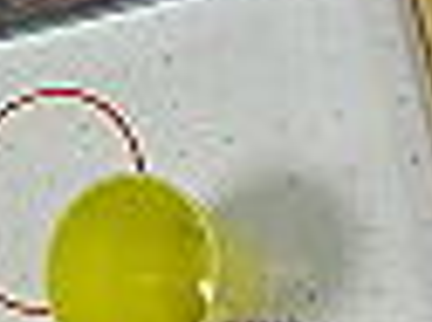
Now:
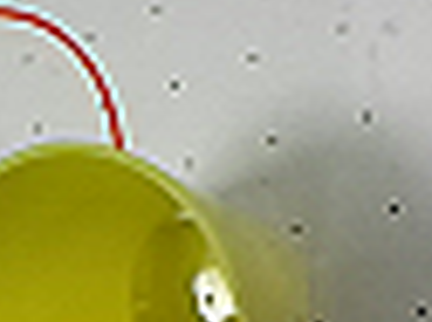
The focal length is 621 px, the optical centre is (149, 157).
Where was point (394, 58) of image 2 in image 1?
[310, 151]
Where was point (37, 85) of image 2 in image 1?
[94, 144]
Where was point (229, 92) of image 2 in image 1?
[215, 161]
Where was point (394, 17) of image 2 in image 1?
[312, 127]
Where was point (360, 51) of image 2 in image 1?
[292, 144]
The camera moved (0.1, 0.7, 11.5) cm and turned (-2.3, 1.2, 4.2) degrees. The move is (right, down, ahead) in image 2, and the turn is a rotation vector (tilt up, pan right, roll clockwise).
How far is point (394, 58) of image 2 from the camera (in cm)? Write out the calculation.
In image 1: (310, 151)
Lens distortion: small
With the camera's turn undone = (310, 151) rotated by (2.3, -1.2, -4.2) degrees = (295, 115)
Parallax in x = 295 - 394 = -99 px
Pixels from centre = 295 - 149 = 146 px
Depth = (focal length · move right - pixels from centre · move ahead) / parallax = (621 · 0.1 - 146 · 11.5) / (-99) = (62.1 - 1679) / (-99) = -1616.9 / (-99) = 16.3 cm
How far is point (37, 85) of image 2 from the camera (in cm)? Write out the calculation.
In image 1: (94, 144)
Lens distortion: small
With the camera's turn undone = (94, 144) rotated by (2.3, -1.2, -4.2) degrees = (79, 124)
Parallax in x = 79 - 37 = 42 px
Pixels from centre = 79 - 149 = -70 px
Depth = (focal length · move right - pixels from centre · move ahead) / parallax = (621 · 0.1 - (-70) · 11.5) / 42 = (62.1 - (-805)) / 42 = 867.1 / 42 = 20.6 cm
